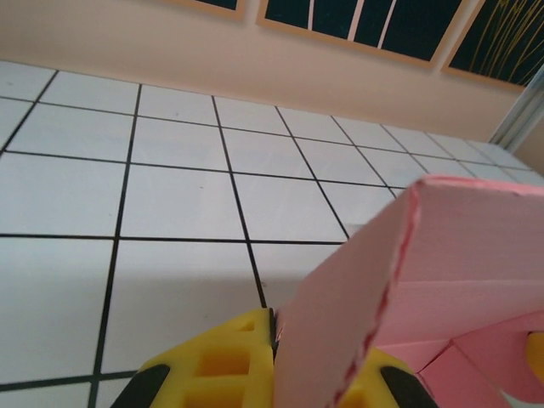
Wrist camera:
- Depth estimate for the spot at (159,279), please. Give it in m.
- 0.226 m.
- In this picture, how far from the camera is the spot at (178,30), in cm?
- 46.5 cm.
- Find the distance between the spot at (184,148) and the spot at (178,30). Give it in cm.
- 21.2 cm.
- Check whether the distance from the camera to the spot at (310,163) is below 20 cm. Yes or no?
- No.
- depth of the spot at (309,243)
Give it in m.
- 0.295 m.
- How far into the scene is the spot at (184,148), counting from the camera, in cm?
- 36.3 cm.
